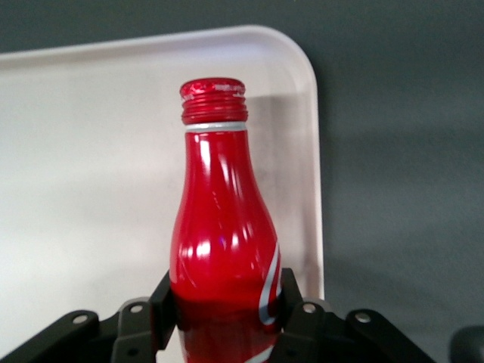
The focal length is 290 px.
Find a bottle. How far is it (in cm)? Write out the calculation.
Pixel: (224, 255)
Endpoints: (175, 220), (271, 220)
Span in pixels = 271 − 175 = 96 px
Actual span ≈ 4.1 cm
Distance from the camera = focal length × actual span / span in pixels = 290 × 4.1 / 96 = 12.4 cm
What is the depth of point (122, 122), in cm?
18.0
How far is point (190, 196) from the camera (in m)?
0.123
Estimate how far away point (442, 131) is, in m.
0.164
